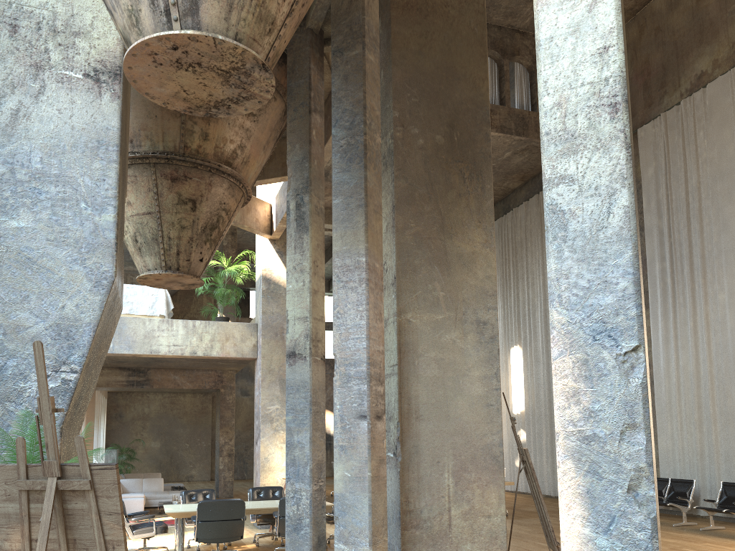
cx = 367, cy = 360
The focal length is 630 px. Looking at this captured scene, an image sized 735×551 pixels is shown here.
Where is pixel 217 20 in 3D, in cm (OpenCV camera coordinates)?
(-77, -174, 323)

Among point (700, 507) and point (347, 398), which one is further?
point (700, 507)

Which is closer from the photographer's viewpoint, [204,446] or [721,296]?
[721,296]

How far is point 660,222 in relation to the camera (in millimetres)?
13826

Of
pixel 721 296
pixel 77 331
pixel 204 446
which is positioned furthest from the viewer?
pixel 204 446

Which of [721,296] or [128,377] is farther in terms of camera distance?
[128,377]

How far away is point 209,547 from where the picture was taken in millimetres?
9896

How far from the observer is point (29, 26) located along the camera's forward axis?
194 inches

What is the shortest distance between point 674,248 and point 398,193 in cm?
963

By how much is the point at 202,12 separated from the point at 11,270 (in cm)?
258

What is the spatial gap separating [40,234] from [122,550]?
2.86m

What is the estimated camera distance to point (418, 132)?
6.22 m

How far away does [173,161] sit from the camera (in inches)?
285

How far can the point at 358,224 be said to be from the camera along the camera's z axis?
5096mm

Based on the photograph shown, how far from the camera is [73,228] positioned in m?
4.85

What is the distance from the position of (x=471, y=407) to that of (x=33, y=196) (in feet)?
13.5

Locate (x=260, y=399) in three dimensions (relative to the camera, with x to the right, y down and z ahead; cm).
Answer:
(-208, 75, 1225)

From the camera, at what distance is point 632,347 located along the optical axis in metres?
2.26

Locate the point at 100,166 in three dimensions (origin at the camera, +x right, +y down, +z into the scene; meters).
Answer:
(-2.11, -1.54, 4.97)

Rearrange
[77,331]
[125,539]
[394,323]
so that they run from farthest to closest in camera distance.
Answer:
1. [394,323]
2. [77,331]
3. [125,539]

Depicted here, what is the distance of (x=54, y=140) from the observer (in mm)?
4888

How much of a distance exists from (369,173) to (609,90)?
9.74 ft

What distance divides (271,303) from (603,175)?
10.6 metres
